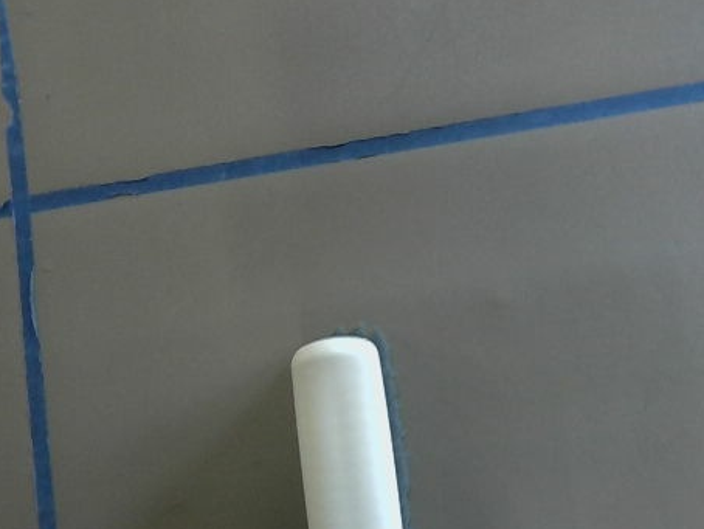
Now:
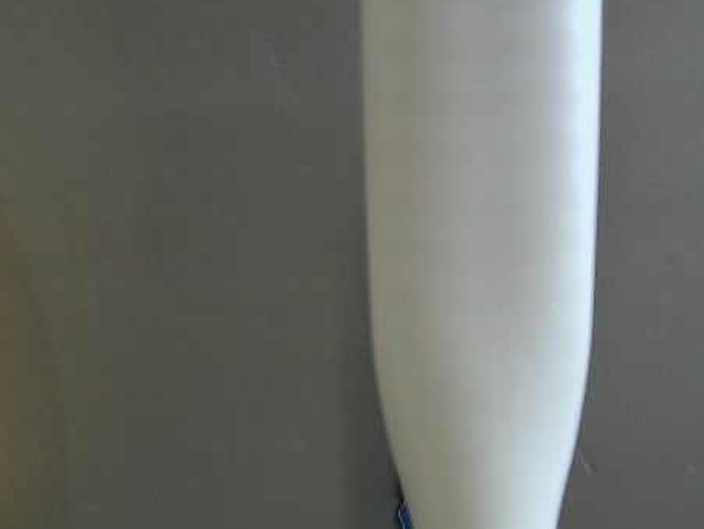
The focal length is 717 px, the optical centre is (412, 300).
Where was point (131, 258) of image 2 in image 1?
out of view
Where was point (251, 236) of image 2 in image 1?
out of view
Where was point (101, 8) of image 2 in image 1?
out of view
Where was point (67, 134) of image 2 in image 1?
out of view
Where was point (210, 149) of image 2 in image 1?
out of view
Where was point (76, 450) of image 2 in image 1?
out of view
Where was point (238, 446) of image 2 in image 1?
out of view
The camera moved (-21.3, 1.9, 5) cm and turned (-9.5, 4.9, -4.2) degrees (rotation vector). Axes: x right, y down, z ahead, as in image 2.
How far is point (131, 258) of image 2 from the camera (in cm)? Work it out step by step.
Match in image 1: out of view, so can't triangulate
Estimated depth ≈ 30.8 cm
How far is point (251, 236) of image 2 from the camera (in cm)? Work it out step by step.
Match in image 1: out of view, so can't triangulate
Estimated depth ≈ 30.6 cm
